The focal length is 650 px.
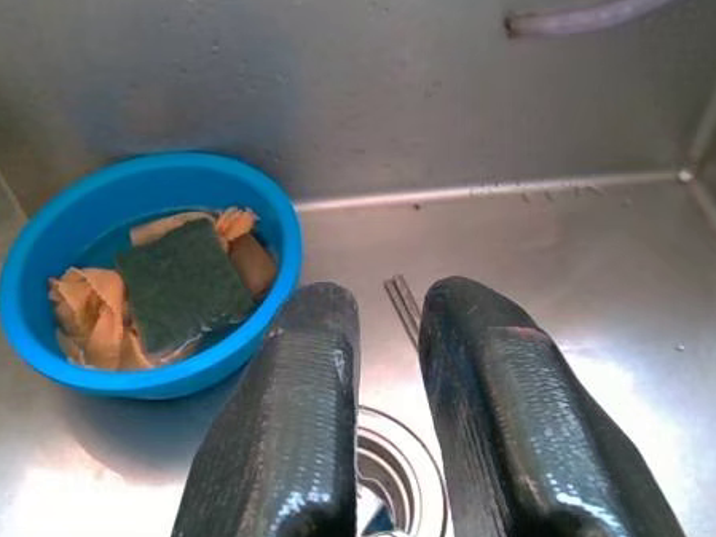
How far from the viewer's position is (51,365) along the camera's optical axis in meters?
0.30

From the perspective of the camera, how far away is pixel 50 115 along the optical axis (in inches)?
14.44

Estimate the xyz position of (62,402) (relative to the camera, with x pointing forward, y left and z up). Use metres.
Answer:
(0.348, 0.163, -0.074)

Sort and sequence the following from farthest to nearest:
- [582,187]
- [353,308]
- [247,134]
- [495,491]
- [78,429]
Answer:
[582,187] > [247,134] > [78,429] > [353,308] > [495,491]

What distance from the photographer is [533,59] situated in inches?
14.34

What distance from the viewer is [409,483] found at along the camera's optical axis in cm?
32.0

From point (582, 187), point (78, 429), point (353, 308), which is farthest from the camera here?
point (582, 187)

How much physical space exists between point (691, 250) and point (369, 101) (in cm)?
22.5

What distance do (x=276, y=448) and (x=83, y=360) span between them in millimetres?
311

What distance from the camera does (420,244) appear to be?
41.8 cm

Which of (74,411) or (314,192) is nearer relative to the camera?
(74,411)

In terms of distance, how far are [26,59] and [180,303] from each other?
157 mm

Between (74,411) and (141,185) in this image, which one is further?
(141,185)

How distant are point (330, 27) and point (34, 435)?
0.27 m

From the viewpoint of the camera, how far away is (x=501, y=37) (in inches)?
13.87

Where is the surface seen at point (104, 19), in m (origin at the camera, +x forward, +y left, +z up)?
(0.326, 0.132, 0.130)

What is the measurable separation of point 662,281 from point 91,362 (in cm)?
33.7

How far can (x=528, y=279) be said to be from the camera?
1.309ft

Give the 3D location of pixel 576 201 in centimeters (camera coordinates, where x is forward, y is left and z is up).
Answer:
(43.3, -14.8, 4.6)

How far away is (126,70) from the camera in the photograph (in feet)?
1.15

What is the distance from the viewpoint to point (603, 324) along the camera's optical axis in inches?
14.85

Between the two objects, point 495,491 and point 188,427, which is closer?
point 495,491
